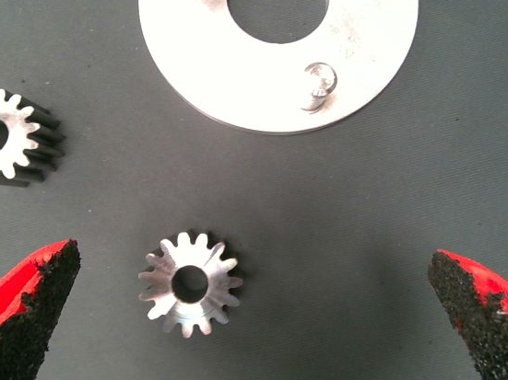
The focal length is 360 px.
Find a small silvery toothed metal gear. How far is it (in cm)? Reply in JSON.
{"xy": [5, 135], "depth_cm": 16.3}
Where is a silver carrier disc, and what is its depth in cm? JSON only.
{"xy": [302, 85], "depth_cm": 14.8}
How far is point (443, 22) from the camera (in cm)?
17.5
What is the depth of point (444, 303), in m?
0.091
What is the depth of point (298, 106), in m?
0.166
